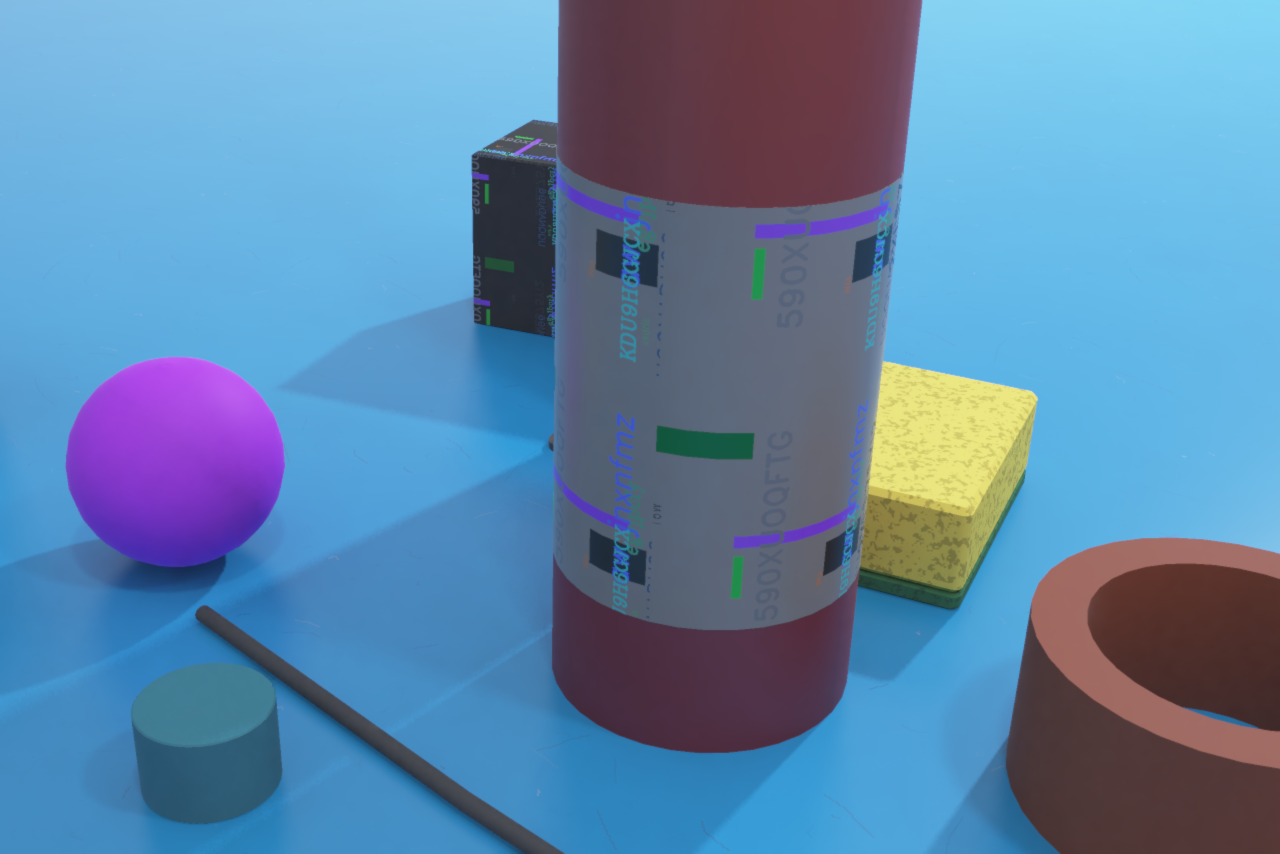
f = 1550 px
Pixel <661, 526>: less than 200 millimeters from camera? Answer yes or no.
no
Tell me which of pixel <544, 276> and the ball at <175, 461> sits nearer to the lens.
ball at <175, 461>
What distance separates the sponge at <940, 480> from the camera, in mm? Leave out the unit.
493
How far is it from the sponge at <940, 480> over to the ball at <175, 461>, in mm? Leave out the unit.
236
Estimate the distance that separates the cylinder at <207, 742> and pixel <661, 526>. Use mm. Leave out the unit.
124
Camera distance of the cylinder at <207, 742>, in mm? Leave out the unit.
381
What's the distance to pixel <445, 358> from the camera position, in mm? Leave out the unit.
657
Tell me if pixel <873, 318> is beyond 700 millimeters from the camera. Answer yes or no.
no
